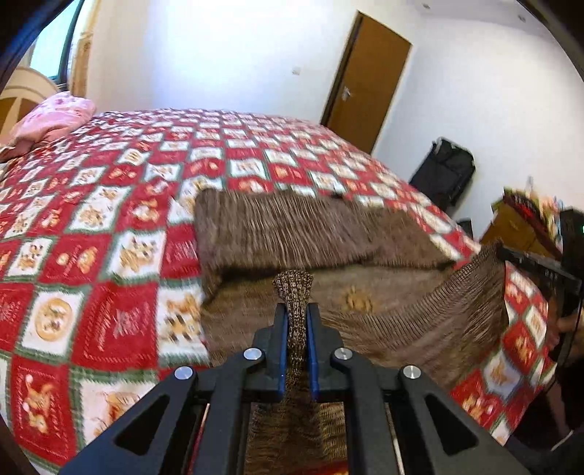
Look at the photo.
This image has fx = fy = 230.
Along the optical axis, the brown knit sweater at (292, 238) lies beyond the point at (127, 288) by 10.5 cm.
